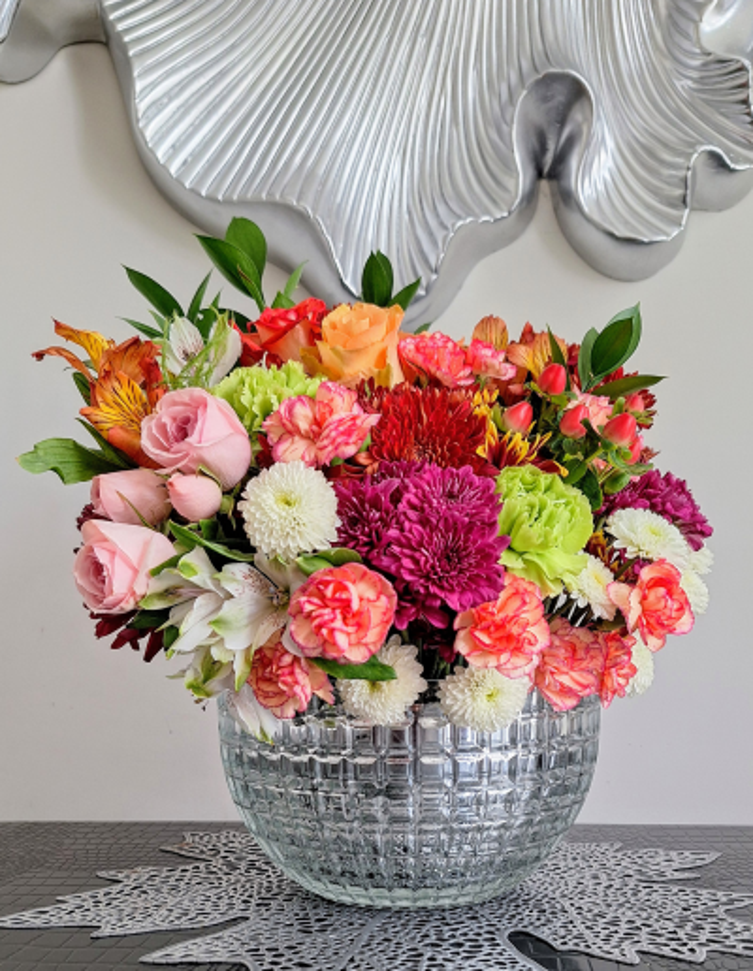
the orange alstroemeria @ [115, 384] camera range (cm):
82
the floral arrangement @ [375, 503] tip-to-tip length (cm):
36
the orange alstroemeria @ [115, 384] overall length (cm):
9
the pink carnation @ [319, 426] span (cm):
6
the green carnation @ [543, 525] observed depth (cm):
77
